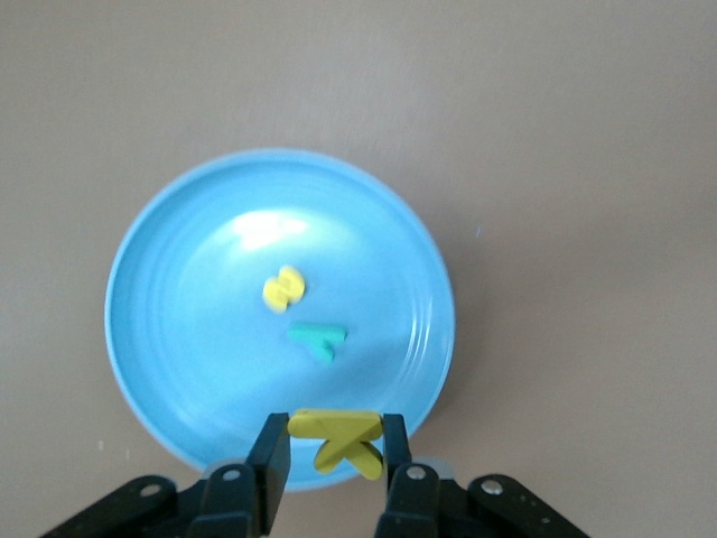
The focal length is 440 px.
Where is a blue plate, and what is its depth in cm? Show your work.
Location: (205, 359)
Edges: (105, 330), (446, 273)
Apparent span = √((446 - 105)² + (330 - 273)²) = 346 px
Physical span ≈ 19.4 cm
Distance from the camera = focal length × physical span / apparent span = 440 × 19.4 / 346 = 24.7 cm
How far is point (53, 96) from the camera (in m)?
0.25
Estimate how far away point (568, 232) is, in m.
0.27
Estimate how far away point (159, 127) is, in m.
0.25
